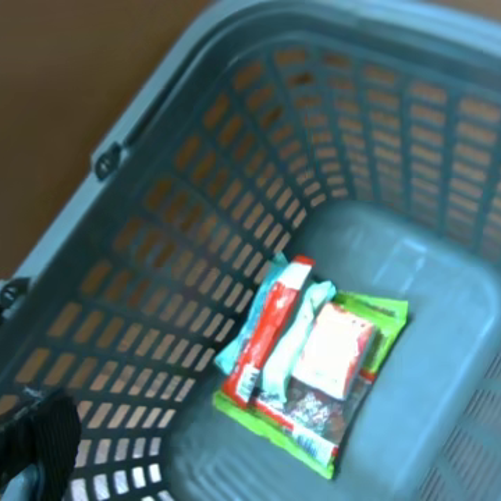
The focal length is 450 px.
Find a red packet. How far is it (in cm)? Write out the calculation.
Position in the image: (281, 301)
Edges: (232, 401), (303, 257)
Size in pixels = √((303 - 232)² + (401 - 257)²) = 161 px
True size ≈ 15.3 cm
Distance = focal length × true size / size in pixels = 450 × 15.3 / 161 = 42.8 cm
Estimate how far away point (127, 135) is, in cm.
29.4
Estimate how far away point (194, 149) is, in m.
0.337
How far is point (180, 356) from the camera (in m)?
0.437
